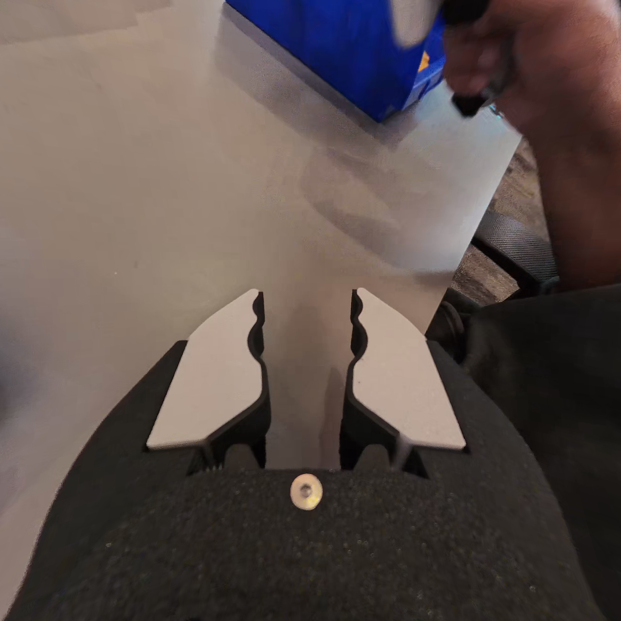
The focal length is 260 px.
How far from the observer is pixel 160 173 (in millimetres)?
209

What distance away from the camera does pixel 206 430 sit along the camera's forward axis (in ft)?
0.208

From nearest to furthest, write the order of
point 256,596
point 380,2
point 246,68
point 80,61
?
point 256,596 → point 80,61 → point 380,2 → point 246,68

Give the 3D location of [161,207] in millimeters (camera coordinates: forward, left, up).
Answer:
(198, 113, 78)

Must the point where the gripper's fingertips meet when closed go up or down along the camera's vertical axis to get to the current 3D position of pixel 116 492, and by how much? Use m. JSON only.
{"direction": "down", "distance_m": 0.046}

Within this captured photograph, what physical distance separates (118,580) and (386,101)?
418 millimetres

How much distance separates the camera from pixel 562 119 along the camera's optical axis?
7.85 inches

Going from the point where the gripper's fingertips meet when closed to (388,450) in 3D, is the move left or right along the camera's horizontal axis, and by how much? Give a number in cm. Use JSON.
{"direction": "right", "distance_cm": 2.1}

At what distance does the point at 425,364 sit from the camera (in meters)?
0.082

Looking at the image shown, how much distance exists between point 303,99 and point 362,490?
1.268ft

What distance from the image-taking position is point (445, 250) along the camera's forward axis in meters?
0.277

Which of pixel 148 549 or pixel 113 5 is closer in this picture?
pixel 148 549

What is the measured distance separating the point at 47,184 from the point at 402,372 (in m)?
0.253

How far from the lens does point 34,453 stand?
0.125 metres

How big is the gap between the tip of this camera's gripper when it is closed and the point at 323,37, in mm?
350

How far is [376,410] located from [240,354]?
4.5cm

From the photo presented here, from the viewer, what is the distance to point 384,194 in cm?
28.4

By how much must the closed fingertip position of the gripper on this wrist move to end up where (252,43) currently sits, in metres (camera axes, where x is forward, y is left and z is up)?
(0.181, 0.072, 0.322)

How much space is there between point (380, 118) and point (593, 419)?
0.371m

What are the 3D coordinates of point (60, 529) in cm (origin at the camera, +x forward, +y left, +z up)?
(4.7, 4.5, -4.0)

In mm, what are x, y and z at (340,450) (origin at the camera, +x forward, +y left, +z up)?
(167, -19, -90)

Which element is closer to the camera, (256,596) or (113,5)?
(256,596)

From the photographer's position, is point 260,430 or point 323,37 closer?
point 260,430

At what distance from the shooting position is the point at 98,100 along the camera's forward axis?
0.220 m

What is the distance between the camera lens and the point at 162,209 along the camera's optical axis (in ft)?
0.648

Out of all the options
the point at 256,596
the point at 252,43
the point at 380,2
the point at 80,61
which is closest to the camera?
the point at 256,596

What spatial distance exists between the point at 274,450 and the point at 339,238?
7.01 inches
